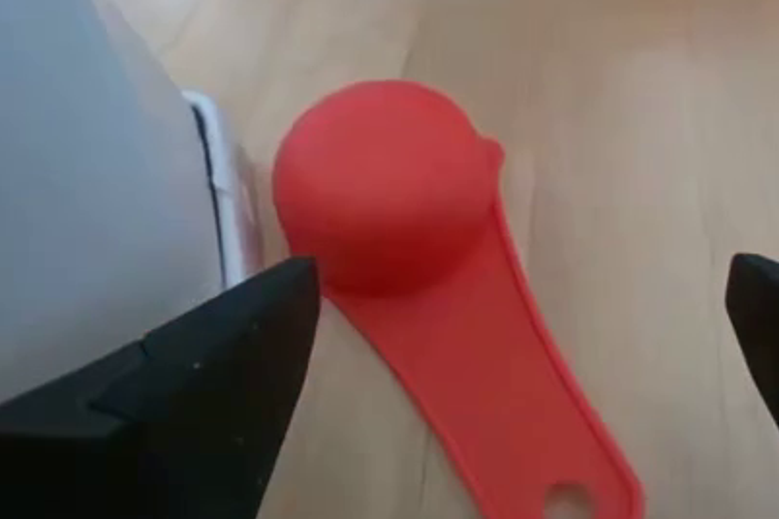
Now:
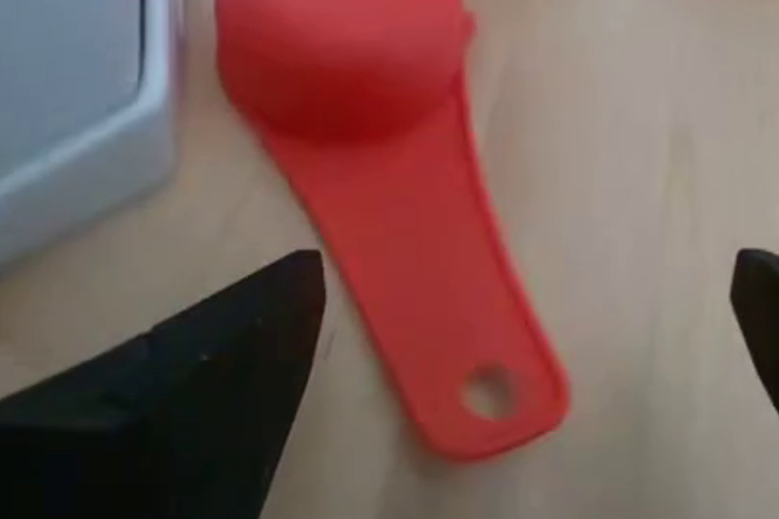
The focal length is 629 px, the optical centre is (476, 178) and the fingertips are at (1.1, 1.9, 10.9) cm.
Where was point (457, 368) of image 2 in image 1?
[537, 491]
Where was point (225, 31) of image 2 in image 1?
[283, 224]
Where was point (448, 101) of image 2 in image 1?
[489, 228]
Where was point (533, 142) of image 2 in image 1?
[573, 252]
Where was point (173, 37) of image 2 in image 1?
[246, 233]
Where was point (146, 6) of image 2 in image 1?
[220, 215]
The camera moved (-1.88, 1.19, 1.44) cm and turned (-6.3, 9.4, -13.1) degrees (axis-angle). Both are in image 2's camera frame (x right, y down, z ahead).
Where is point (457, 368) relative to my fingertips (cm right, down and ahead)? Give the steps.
Same point in image 1: (537, 491)
Lens distortion: small
With the camera's turn undone = (537, 491) rotated by (6.3, -9.4, 13.1) degrees = (372, 405)
Parallax in x = 372 - 457 = -85 px
Pixels from centre = 372 - 476 = -104 px
Depth = (focal length * move right - pixels from centre * move ahead) / parallax = (629 * (-1.88) - (-104) * 1.44) / (-85) = (-1182.52 - (-149.76)) / (-85) = -1032.76 / (-85) = 12.2 cm
Right of the camera = (x - centre x) * depth / focal length = (457 - 476) * 12.2 / 629 = -0.4 cm
Down from the camera = (y - centre y) * depth / focal length = (368 - 178) * 12.2 / 629 = 3.7 cm
From the fingertips = (right, down, depth) - fingertips = (-0.4, 3.7, 12.2) - (1.1, 1.9, 10.9) = (-1.5, 1.8, 1.3) cm
Would closing now pinch that exact spot? no
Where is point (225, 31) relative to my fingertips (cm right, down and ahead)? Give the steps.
Same point in image 1: (283, 224)
Lens distortion: small
With the camera's turn undone = (283, 224) rotated by (6.3, -9.4, 13.1) degrees = (165, 96)
Parallax in y = 96 - 31 = 65 px
Pixels from centre = 96 - 178 = -82 px
Depth = (focal length * move down - pixels from centre * move ahead) / parallax = (629 * 1.19 - (-82) * 1.44) / 65 = (748.51 - (-118.08)) / 65 = 866.59 / 65 = 13.3 cm
Right of the camera = (x - centre x) * depth / focal length = (225 - 476) * 13.3 / 629 = -5.3 cm
Down from the camera = (y - centre y) * depth / focal length = (31 - 178) * 13.3 / 629 = -3.1 cm
From the fingertips = (right, down, depth) - fingertips = (-5.3, -3.1, 13.3) - (1.1, 1.9, 10.9) = (-6.4, -5.0, 2.4) cm
Would closing now pinch that exact spot? no
